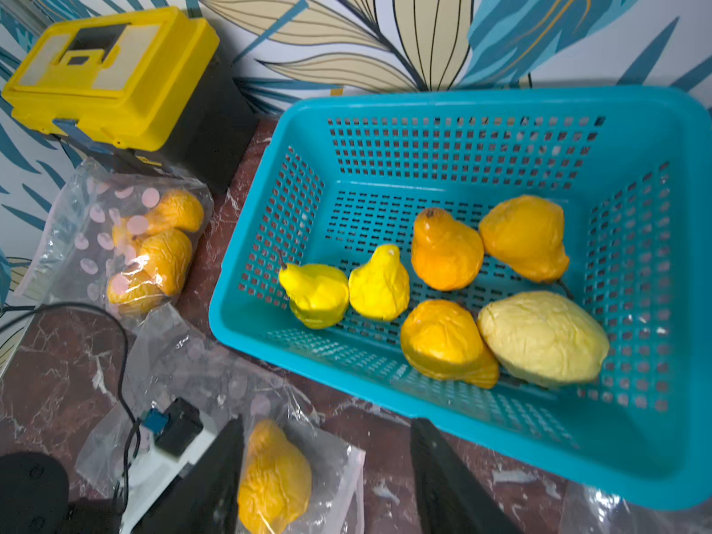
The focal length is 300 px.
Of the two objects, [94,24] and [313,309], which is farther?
[94,24]

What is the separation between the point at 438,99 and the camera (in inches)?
11.35

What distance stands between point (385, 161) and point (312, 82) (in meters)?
0.18

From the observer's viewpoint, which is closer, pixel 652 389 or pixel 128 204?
pixel 652 389

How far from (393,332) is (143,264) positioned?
338 mm

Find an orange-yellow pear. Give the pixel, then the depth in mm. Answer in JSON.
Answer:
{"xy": [273, 475], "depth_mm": 269}

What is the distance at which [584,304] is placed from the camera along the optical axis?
29.4 centimetres

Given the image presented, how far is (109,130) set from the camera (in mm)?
340

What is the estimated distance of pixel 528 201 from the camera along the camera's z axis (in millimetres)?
286

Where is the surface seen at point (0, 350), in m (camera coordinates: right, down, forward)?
(-0.700, 0.155, 0.520)

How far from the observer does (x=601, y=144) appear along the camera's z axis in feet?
0.92

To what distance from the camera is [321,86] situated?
0.44 meters

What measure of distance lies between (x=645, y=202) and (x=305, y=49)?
38.9 centimetres

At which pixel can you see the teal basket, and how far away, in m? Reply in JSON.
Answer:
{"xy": [507, 438], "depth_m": 0.198}

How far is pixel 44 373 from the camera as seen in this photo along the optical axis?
44.2cm

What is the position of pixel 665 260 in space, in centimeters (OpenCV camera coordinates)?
(20.7, -0.4, 22.6)

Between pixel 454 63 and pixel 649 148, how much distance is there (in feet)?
0.66

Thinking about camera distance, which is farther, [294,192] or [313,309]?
[294,192]

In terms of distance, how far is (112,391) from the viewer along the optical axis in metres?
0.40
